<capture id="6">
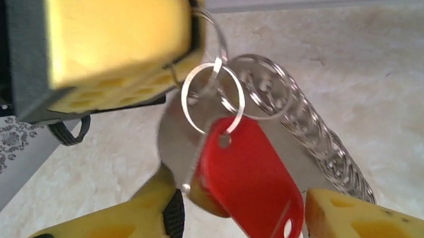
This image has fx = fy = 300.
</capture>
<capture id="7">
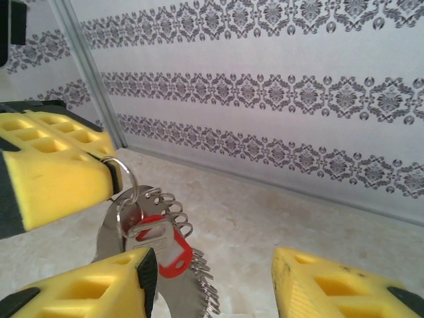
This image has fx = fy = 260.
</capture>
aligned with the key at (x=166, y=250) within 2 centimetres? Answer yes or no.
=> no
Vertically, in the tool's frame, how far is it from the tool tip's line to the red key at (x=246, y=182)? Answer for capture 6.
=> 1.6 centimetres up
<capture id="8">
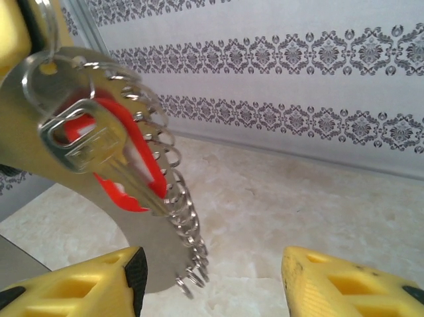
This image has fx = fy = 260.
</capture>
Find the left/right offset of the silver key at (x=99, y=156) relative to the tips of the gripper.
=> 3.6 centimetres left
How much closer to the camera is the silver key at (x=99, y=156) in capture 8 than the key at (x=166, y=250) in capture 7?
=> 5.4 centimetres
